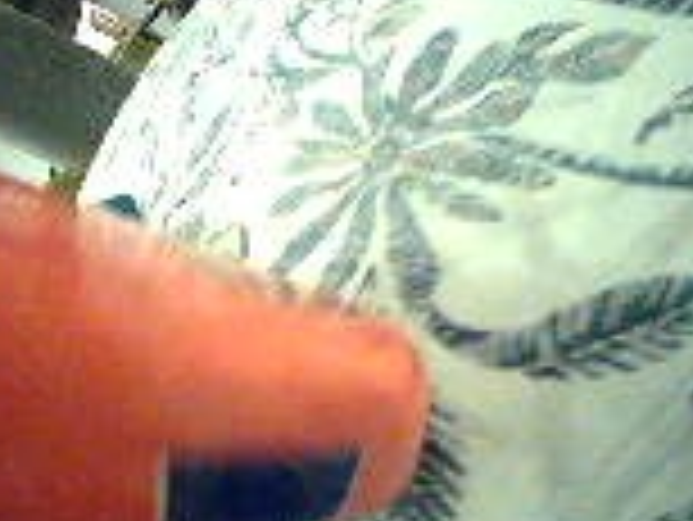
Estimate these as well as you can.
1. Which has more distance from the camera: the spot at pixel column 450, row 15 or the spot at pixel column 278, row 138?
The spot at pixel column 278, row 138
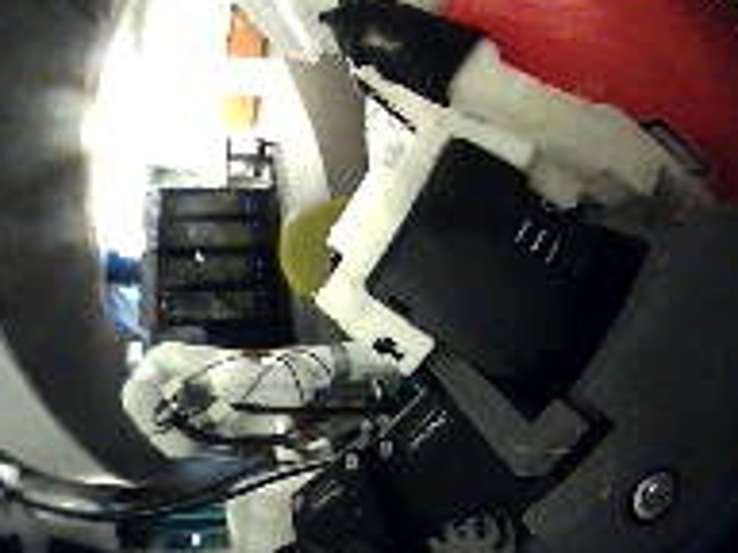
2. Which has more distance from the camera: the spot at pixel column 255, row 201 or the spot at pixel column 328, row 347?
The spot at pixel column 255, row 201
